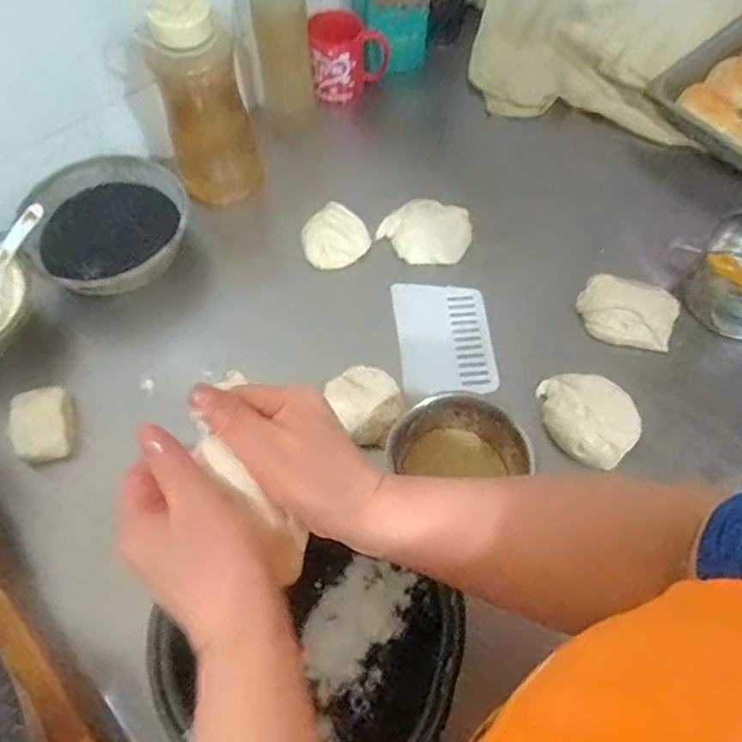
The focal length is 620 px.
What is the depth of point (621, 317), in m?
0.675
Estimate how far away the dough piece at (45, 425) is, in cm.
62.0
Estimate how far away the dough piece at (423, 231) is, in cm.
74.1
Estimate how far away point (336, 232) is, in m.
0.723
